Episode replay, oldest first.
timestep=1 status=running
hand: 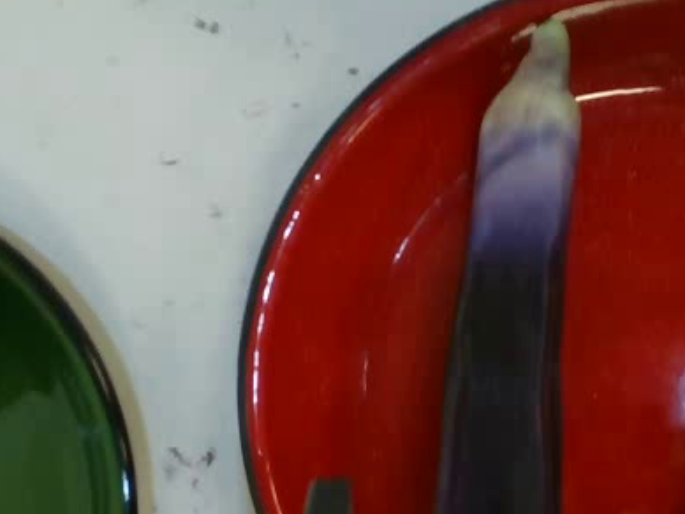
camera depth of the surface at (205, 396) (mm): 361
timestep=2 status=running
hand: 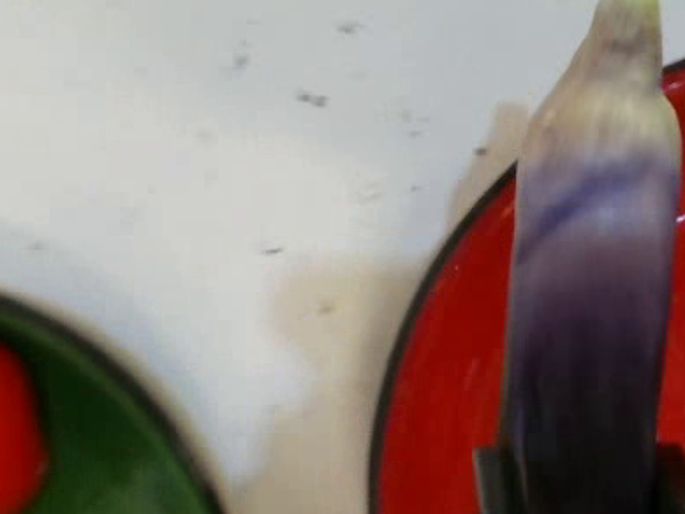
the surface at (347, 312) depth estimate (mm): 321
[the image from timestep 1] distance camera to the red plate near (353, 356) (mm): 349
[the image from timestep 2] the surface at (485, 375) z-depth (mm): 302
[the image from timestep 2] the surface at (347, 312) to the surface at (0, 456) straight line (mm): 106
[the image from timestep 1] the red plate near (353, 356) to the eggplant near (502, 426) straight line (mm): 65
